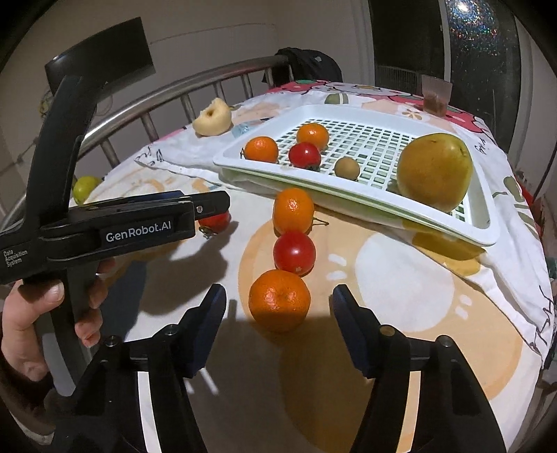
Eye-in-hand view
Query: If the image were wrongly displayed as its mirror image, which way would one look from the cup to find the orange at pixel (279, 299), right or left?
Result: right
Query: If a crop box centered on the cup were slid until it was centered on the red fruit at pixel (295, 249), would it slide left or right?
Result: left
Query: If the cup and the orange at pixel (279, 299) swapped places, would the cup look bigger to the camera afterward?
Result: yes
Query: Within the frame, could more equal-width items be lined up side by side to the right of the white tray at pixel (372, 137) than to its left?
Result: no
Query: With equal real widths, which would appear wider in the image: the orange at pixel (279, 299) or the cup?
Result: the orange
